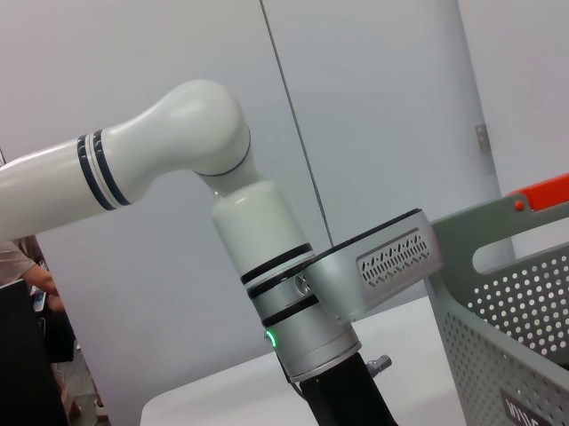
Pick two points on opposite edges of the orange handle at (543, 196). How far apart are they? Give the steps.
Physical span ≈ 2.3 cm
Endpoints: (539, 183), (547, 206)
Span in the image = √((547 - 539)² + (206 - 183)²) = 24 px
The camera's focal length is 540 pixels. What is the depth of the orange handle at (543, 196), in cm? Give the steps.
Distance from the camera = focal length · physical span / span in the image = 540 · 2.3 / 24 = 51.8 cm
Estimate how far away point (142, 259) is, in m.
0.815
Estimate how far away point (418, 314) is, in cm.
77.3
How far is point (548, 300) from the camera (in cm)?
51.9
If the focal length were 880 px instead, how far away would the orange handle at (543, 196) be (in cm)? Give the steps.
Distance from the camera = focal length · physical span / span in the image = 880 · 2.3 / 24 = 84.3 cm
